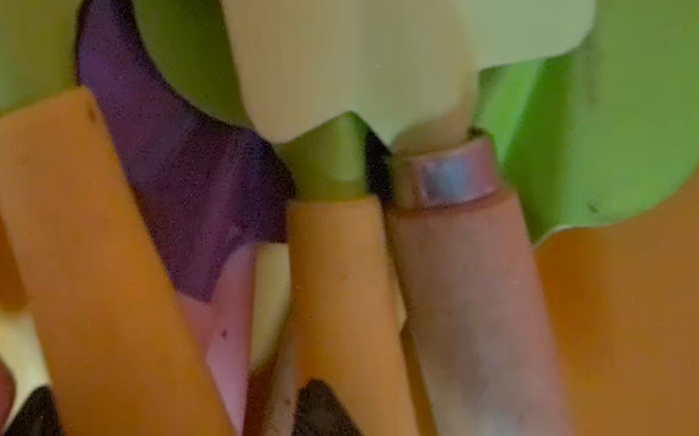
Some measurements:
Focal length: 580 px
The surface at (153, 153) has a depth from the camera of 99 mm.
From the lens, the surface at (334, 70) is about 99 mm away.
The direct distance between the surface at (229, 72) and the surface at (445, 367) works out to 59 mm.
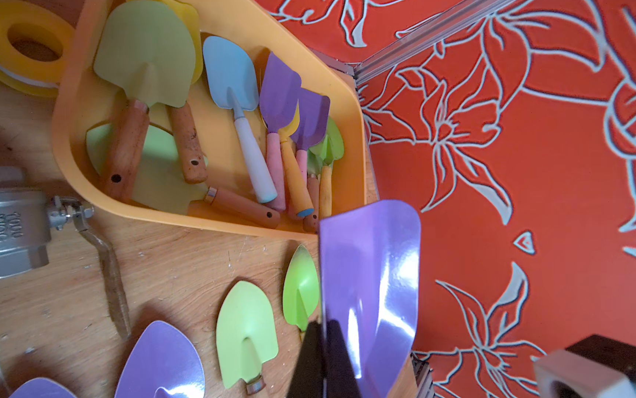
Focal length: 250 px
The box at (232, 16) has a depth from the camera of 278 mm.
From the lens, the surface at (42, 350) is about 185 mm away.
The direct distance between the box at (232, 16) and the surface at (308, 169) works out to 204 mm.
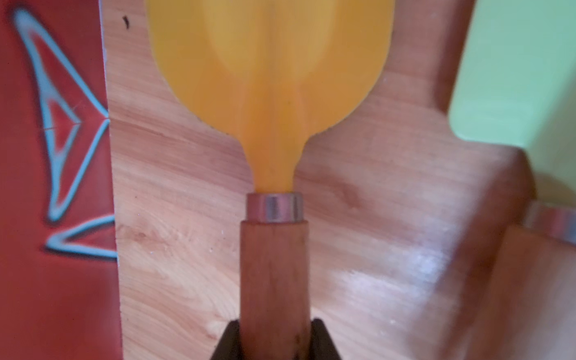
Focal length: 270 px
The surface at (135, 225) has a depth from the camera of 141 mm.
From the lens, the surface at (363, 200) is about 104 mm away.
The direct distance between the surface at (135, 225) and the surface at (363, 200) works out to 116 mm.
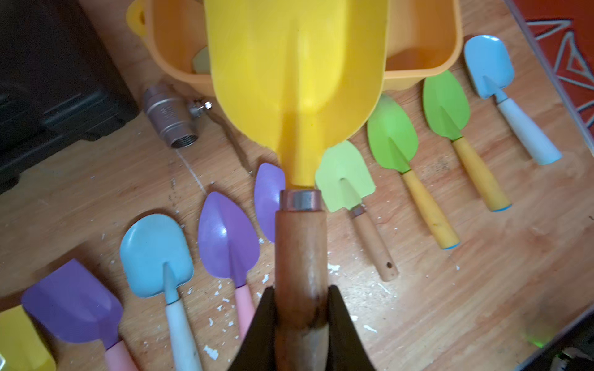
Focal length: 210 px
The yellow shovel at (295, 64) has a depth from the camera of 94 mm.
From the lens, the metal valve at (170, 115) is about 234 mm away.
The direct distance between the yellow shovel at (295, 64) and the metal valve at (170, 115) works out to 202 mm.
